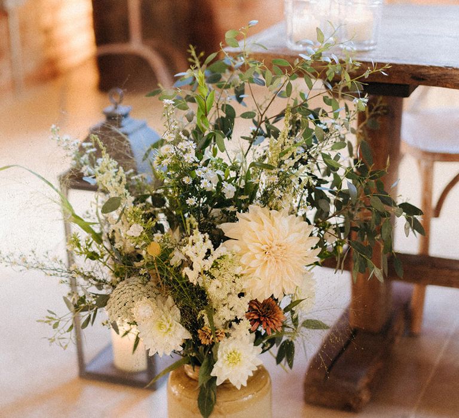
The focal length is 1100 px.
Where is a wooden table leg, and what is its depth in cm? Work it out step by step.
Position in the image: (367, 306)
Edge pixels: (345, 406), (400, 98)
Size in the image = √((400 − 345)² + (406 − 98)²) = 313 px
Real size ≈ 66.5 cm
Depth = focal length × real size ÷ size in the image = 1100 × 66.5 ÷ 313 = 233.7 cm
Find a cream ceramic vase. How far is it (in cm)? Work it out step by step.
Position in the image: (226, 395)
Edge pixels: (167, 394), (271, 397)
Size in the image = √((271 − 167)² + (397 − 394)²) = 104 px
Real size ≈ 17.0 cm
Depth = focal length × real size ÷ size in the image = 1100 × 17.0 ÷ 104 = 179.8 cm
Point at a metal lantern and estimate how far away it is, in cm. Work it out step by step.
Position in the image: (128, 157)
Edge pixels: (112, 382), (116, 88)
Size in the image = √((116 − 112)² + (382 − 88)²) = 294 px
Real size ≈ 57.1 cm
Depth = focal length × real size ÷ size in the image = 1100 × 57.1 ÷ 294 = 213.6 cm
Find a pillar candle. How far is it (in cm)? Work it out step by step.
Position in the image: (126, 351)
Edge pixels: (118, 325), (137, 371)
Size in the image = √((137 − 118)² + (371 − 325)²) = 50 px
Real size ≈ 10.3 cm
Depth = focal length × real size ÷ size in the image = 1100 × 10.3 ÷ 50 = 226.6 cm
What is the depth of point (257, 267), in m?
1.661
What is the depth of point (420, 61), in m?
2.025
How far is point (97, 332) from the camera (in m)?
2.551
